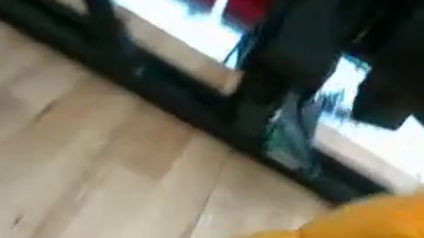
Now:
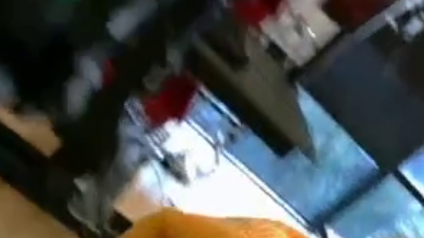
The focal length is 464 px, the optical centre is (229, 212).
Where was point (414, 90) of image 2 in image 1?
out of view
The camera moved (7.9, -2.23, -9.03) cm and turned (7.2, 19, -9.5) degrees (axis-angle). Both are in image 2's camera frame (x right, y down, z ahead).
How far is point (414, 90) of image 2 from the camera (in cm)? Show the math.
Match in image 1: out of view, so can't triangulate
Depth ≈ 296.5 cm
